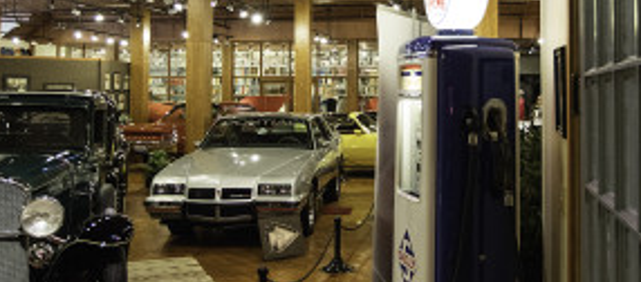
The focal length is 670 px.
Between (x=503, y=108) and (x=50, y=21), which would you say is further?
(x=50, y=21)

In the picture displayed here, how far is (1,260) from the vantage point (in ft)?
14.1

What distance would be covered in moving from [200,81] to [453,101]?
36.1 feet

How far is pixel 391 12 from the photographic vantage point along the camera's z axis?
361 cm

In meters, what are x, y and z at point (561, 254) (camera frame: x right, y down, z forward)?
(1.08, 0.50, 2.94)

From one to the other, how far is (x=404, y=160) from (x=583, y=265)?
41.9 inches

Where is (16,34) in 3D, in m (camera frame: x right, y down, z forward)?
(-12.27, -4.41, 28.12)

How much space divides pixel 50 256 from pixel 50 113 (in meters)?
1.62

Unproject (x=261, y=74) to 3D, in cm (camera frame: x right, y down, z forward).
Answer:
(-223, -258, 2591)

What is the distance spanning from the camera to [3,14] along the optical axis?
24963 millimetres

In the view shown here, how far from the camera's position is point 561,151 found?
9.57 ft

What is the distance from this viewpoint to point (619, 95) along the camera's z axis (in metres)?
1.87

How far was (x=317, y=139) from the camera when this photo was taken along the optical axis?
8695 mm

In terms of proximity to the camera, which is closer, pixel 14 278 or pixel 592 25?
pixel 592 25

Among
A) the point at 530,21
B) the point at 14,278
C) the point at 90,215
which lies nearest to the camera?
the point at 14,278

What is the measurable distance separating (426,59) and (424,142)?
357 mm

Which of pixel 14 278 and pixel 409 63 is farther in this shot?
pixel 14 278

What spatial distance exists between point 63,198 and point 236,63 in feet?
71.6

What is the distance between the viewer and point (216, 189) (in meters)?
7.05

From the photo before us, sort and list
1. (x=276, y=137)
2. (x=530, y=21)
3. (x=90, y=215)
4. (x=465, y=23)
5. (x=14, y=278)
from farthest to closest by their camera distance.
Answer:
1. (x=530, y=21)
2. (x=276, y=137)
3. (x=90, y=215)
4. (x=14, y=278)
5. (x=465, y=23)

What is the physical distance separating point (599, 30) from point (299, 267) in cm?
502

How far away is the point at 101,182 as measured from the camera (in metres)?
5.83

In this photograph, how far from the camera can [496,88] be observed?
285 centimetres
